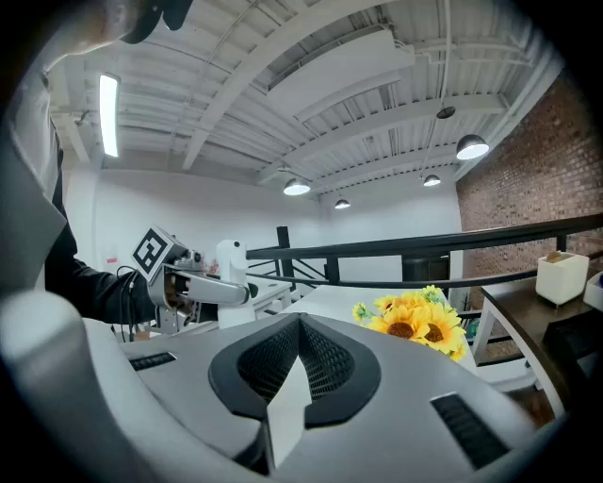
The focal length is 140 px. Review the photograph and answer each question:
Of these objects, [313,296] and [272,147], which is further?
[272,147]

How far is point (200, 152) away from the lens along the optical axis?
7.232 ft

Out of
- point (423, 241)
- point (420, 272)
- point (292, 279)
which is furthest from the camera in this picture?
point (420, 272)

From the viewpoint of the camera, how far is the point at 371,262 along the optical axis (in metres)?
4.572

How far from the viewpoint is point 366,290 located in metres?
0.714

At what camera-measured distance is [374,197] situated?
4.544 m

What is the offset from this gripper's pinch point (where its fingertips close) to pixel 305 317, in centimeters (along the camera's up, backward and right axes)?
(-0.6, 0.6, 1.0)

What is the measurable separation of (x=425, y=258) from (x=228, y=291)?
5.754 meters

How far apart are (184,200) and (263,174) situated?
1941mm

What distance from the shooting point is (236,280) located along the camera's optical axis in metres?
0.197

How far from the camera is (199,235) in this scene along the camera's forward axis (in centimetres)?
254.3

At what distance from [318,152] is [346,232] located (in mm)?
3194

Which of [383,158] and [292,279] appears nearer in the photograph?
[292,279]

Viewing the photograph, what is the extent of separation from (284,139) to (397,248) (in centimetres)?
280.8

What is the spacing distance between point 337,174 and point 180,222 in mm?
4227

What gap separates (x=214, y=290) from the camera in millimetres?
164

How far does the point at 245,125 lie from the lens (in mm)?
1892

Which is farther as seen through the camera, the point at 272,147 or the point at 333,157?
the point at 333,157

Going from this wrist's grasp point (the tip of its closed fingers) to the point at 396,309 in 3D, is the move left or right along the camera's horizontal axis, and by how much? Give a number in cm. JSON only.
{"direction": "right", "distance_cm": 16.2}

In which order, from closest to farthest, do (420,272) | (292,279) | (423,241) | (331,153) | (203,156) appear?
(423,241) → (292,279) → (203,156) → (331,153) → (420,272)

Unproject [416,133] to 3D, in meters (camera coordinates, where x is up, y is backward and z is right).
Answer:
(2.384, -2.198, 2.558)

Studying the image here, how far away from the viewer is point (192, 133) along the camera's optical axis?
5.710 feet

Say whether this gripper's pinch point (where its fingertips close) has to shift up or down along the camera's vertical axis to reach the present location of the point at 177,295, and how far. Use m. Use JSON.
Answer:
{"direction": "down", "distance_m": 0.025}

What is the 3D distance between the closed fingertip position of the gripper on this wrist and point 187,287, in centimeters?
15.2

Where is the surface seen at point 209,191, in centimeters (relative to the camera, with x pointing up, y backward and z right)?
(107.0, -273.4, -204.1)

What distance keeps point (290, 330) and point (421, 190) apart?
220.98 inches

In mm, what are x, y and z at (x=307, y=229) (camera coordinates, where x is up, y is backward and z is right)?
(370, -4891, 191)
